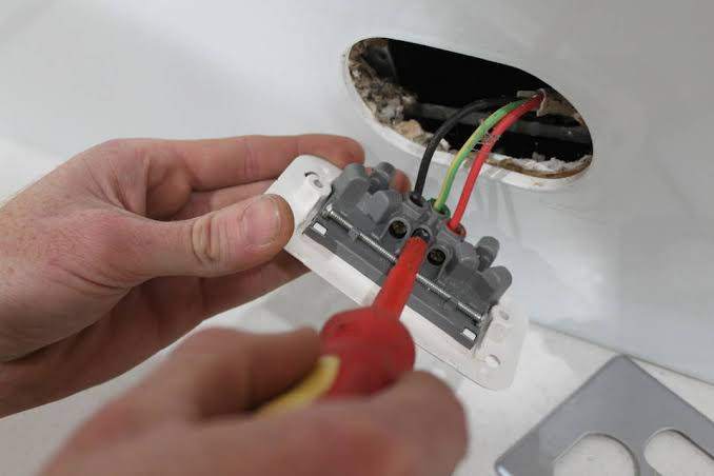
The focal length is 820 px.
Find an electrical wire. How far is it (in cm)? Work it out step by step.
Pixel: (486, 156)
Edges: (449, 226), (538, 94)
Apparent span = √((538 − 449)² + (226 − 94)²) = 159 px
True span ≈ 7.3 cm
Distance = focal length × true span / apparent span = 820 × 7.3 / 159 = 37.6 cm
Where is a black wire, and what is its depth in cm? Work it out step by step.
Pixel: (442, 135)
Edges: (412, 198), (490, 98)
Apparent span = √((490 − 412)² + (198 − 98)²) = 127 px
True span ≈ 5.9 cm
Distance = focal length × true span / apparent span = 820 × 5.9 / 127 = 38.1 cm
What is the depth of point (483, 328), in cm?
40.3
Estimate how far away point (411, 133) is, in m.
0.42
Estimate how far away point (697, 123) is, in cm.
32.0
